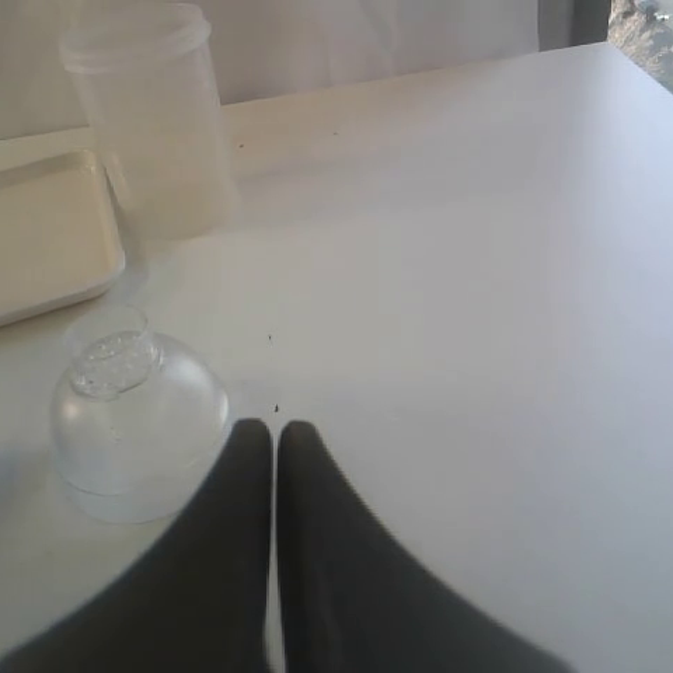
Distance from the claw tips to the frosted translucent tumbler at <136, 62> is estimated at 37 cm.
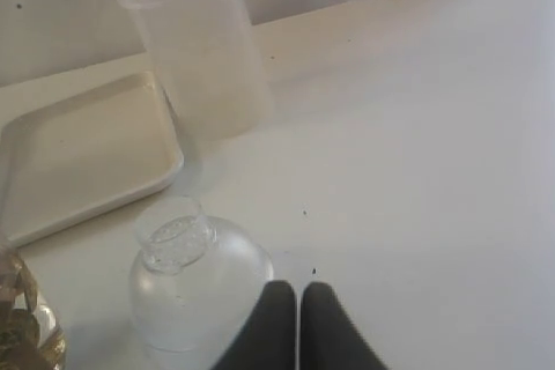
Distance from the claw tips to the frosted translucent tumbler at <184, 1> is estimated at 37 cm.
